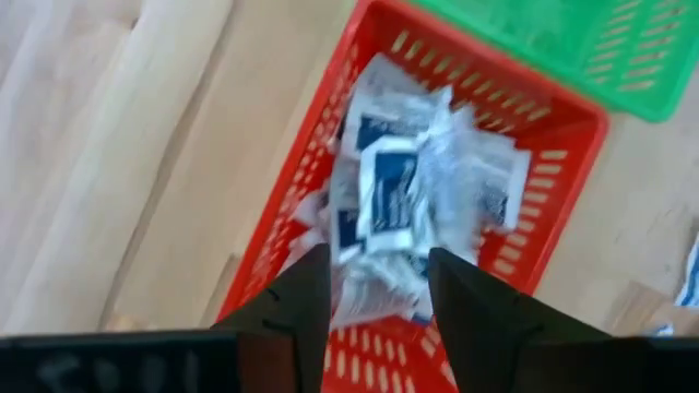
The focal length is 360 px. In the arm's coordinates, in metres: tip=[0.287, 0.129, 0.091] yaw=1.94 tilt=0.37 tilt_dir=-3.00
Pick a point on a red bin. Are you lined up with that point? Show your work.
Red bin: at (546, 234)
Spot straight below the gripper: (369, 246)
Offset right in the picture: about 0.075 m
Offset up in the picture: about 0.005 m
Picture right, in the arm's axes = (cos(yaw), sin(yaw)) = (cos(1.94), sin(1.94)) = (-0.361, 0.933)
Picture up, in the arm's axes = (-sin(yaw), cos(yaw)) = (-0.933, -0.361)
Move = offset right * picture right + offset up * picture up = 0.075 * (-0.361, 0.933) + 0.005 * (-0.933, -0.361) = (-0.032, 0.068) m
Target = tip + move = (0.287, 0.129) + (-0.032, 0.068) = (0.255, 0.197) m
Distance to move = sqrt((-0.032)^2 + 0.068^2) = 0.075 m
Lined up (within 0.02 m)? 0.075 >= 0.02, so no
